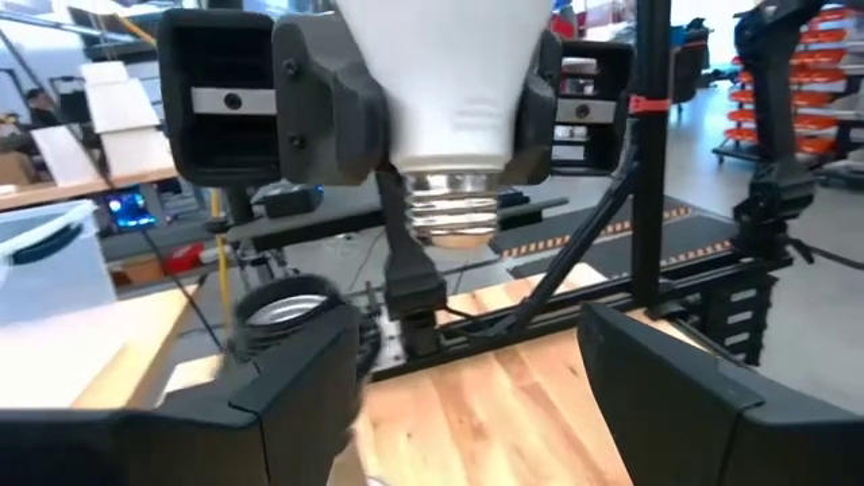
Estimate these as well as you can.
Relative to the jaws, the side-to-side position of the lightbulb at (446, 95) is 0.007 m left.
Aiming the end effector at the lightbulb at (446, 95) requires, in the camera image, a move up.
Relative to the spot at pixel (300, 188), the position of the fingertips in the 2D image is lower.
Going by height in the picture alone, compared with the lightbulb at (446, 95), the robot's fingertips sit lower.
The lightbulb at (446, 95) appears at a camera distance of 0.113 m.
